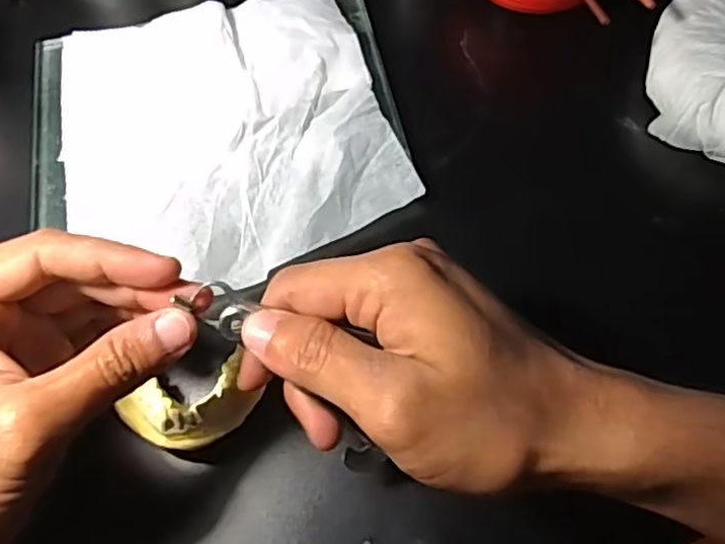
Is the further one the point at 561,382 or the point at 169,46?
the point at 169,46

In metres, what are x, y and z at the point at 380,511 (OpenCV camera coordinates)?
(0.007, 0.098, 0.294)

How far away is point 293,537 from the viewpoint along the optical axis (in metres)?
0.29

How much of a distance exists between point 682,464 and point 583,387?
0.04 m

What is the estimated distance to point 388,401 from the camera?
209mm

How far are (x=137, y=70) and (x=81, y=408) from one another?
22.7cm

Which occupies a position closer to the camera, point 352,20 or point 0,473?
point 0,473

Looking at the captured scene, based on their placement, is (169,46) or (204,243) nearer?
(204,243)

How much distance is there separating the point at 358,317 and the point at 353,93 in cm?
16.1

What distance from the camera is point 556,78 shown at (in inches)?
15.11

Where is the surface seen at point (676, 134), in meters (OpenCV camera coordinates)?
(0.166, -0.074, 0.348)

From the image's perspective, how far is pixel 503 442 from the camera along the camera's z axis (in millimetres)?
213

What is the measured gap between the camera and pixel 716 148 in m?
0.34

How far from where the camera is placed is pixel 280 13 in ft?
1.25

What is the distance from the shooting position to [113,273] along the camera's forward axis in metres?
0.23

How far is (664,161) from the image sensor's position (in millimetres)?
362

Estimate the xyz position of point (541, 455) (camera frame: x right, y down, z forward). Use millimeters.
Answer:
(56, 56, 218)

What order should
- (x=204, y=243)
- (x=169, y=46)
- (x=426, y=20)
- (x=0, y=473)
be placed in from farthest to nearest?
1. (x=426, y=20)
2. (x=169, y=46)
3. (x=204, y=243)
4. (x=0, y=473)

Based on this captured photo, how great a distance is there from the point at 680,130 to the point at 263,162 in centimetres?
22.0

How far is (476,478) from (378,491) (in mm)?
90

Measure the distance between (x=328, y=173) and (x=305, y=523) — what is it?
0.16 meters

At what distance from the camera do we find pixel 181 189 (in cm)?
34.2

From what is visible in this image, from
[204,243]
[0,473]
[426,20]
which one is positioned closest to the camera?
[0,473]
